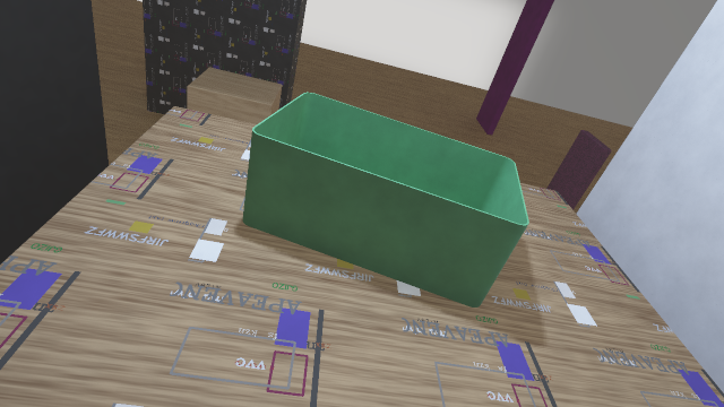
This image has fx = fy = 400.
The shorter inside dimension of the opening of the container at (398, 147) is 7.3 inches.
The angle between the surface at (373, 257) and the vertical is 0 degrees.
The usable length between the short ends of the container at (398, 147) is 12.7 inches.
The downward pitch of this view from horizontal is 32 degrees.
